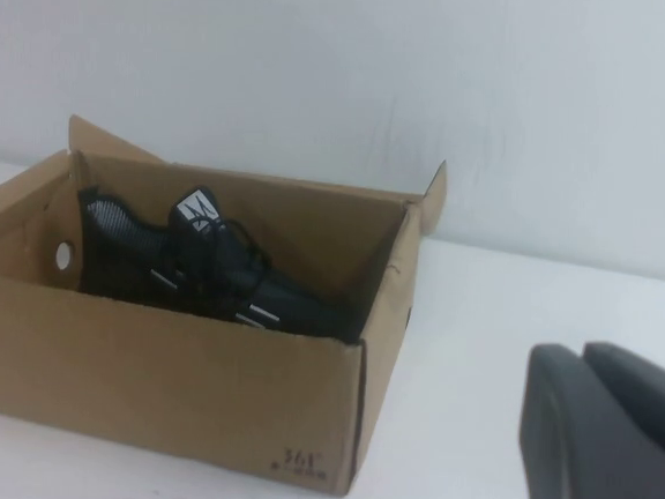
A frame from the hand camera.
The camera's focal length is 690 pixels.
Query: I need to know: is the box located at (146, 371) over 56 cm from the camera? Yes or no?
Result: no
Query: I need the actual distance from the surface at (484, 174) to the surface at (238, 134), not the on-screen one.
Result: 28.1 cm
